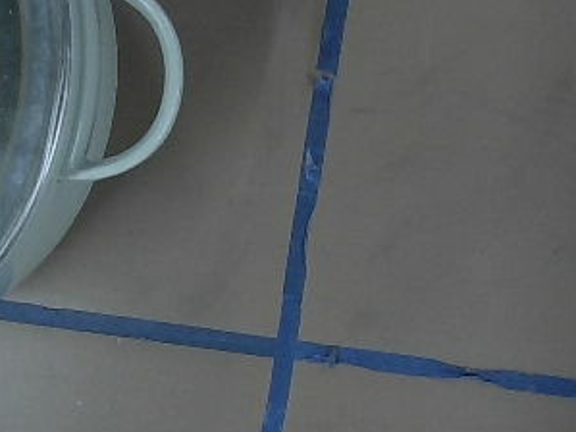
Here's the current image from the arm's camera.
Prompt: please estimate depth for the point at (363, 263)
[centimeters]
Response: 43.4 centimeters

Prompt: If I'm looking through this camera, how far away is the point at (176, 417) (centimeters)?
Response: 43.3 centimeters

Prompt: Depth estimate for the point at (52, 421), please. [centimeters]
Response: 42.8 centimeters

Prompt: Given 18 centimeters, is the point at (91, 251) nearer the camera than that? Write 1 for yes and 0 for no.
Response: 0

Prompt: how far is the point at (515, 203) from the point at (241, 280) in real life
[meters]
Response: 0.136 meters

